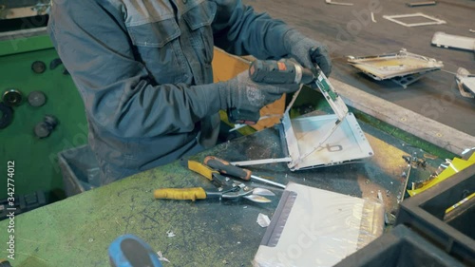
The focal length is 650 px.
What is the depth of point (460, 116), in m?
1.520
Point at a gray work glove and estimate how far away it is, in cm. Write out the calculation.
Location: (250, 93)
Edges: (219, 95), (297, 88)
Size in pixels = √((297 − 219)² + (95 − 88)²) = 78 px
Physical size ≈ 16.8 cm
Depth = focal length × physical size ÷ size in pixels = 650 × 16.8 ÷ 78 = 140.0 cm
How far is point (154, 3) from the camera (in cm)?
137.8
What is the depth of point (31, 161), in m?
2.054
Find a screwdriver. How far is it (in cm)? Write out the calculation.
Location: (236, 170)
Edges: (204, 160), (284, 187)
Size in pixels = √((284 − 204)² + (187 − 160)²) = 84 px
Physical size ≈ 17.1 cm
Depth = focal length × physical size ÷ size in pixels = 650 × 17.1 ÷ 84 = 132.3 cm
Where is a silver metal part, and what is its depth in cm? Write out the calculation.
Location: (396, 66)
Edges: (348, 62), (441, 67)
Size in pixels = √((441 − 348)² + (67 − 62)²) = 93 px
Physical size ≈ 24.0 cm
Depth = focal length × physical size ÷ size in pixels = 650 × 24.0 ÷ 93 = 167.7 cm
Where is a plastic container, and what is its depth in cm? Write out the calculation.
Location: (79, 170)
Edges: (76, 147), (81, 192)
Size in pixels = √((81 − 76)² + (192 − 147)²) = 45 px
Physical size ≈ 14.3 cm
Depth = focal length × physical size ÷ size in pixels = 650 × 14.3 ÷ 45 = 206.6 cm
